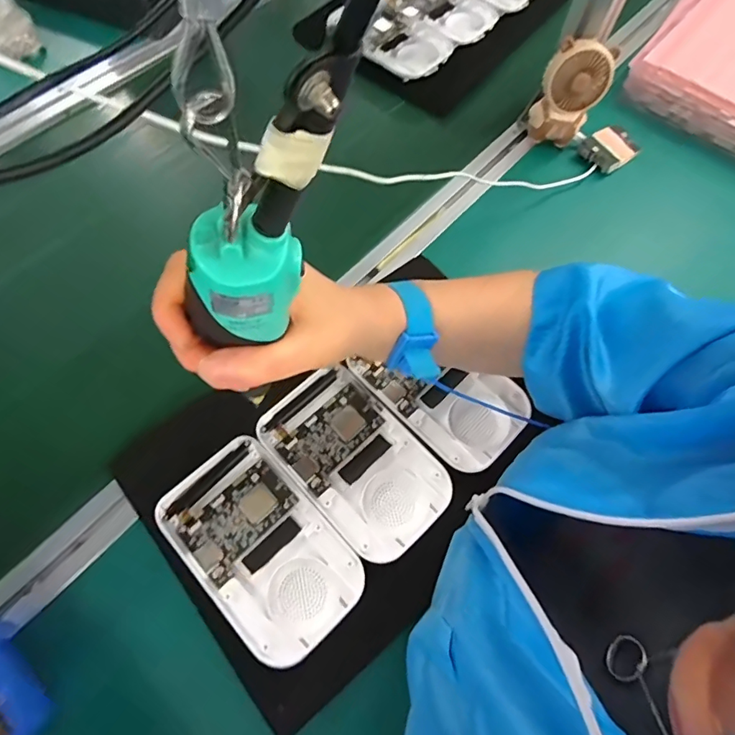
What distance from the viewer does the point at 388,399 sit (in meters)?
0.423

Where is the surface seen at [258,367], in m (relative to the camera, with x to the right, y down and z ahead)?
(-0.050, 0.000, 0.222)

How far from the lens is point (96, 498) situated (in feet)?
1.383

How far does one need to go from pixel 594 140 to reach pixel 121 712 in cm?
70.4

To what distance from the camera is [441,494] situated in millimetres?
389

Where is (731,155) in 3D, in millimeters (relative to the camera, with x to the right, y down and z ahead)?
(425, -248, 566)

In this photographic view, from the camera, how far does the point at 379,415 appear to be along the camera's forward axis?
42.1 centimetres

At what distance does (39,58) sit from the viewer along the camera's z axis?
0.632 m

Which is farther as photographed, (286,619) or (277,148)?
(286,619)

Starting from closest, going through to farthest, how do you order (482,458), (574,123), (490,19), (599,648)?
(599,648), (482,458), (574,123), (490,19)

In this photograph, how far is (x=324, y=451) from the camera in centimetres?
40.8

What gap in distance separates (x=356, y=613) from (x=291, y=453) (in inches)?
5.17

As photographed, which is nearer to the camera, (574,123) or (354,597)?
(354,597)

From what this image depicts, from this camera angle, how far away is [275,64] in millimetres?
814

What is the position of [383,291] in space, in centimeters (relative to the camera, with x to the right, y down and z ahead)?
(1.0, -4.7, 30.3)

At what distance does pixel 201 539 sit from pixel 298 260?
10.67 inches

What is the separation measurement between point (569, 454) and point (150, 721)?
0.354 metres

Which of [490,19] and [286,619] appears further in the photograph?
[490,19]

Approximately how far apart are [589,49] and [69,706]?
2.378ft

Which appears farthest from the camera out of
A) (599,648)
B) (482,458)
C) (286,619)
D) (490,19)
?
(490,19)

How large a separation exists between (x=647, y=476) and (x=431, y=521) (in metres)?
0.164

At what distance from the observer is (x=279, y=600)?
36.2cm

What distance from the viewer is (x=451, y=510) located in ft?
1.264
